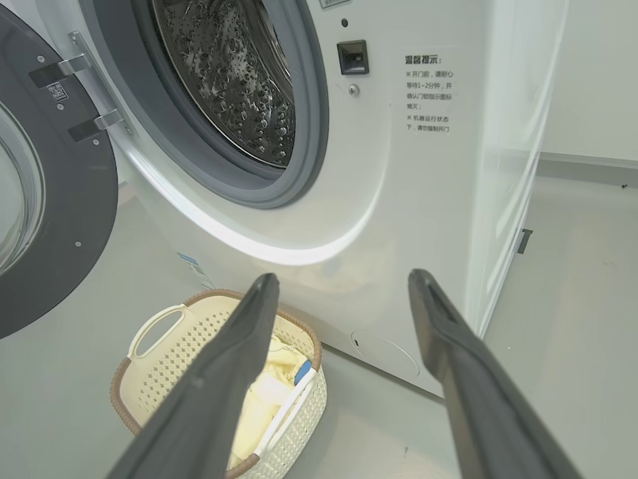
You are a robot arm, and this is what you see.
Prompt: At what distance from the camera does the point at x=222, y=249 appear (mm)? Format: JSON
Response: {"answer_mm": 540}

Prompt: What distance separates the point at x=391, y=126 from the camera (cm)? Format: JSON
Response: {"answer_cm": 22.1}

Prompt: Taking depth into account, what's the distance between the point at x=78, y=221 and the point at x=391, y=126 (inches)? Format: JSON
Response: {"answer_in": 18.7}

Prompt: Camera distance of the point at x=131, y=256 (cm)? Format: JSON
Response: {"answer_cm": 97.9}

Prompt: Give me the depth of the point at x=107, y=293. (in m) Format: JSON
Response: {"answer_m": 0.871}

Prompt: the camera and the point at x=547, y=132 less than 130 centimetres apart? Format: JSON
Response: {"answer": true}

